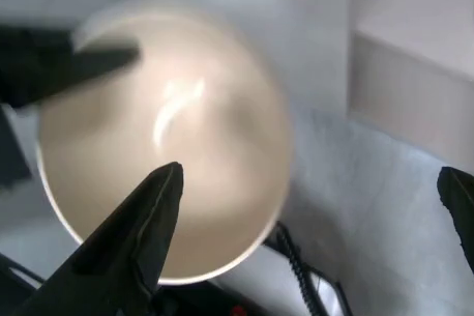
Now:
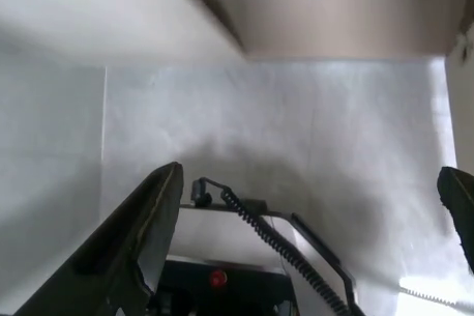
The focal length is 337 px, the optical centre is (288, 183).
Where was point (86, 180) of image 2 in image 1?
hidden
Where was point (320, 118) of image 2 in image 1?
[384, 196]
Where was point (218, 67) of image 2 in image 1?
[308, 103]
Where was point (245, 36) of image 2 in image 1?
[357, 93]
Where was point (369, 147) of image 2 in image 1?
[421, 245]
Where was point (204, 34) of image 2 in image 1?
[329, 80]
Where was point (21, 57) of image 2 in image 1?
hidden
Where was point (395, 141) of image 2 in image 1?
[448, 251]
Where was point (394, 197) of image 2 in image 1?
[425, 304]
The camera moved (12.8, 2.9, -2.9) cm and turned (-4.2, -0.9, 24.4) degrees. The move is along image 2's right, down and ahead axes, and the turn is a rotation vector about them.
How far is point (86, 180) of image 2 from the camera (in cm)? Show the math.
Match in image 1: hidden, so can't triangulate
Depth ≈ 81.5 cm
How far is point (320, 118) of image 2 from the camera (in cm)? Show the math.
Match in image 1: (384, 196)
Lens distortion: small
Without the rotation = (384, 196) rotated by (4.2, 0.9, -24.4) degrees = (382, 130)
Shift in x = 382 - 320 = 62 px
Pixels from centre = 382 - 288 = 94 px
Depth = (focal length * move right - pixels from centre * move ahead) / shift = (337 * 12.8 - 94 * (-2.9)) / 62 = (4313.6 - (-272.6)) / 62 = 4586.2 / 62 = 74.0 cm
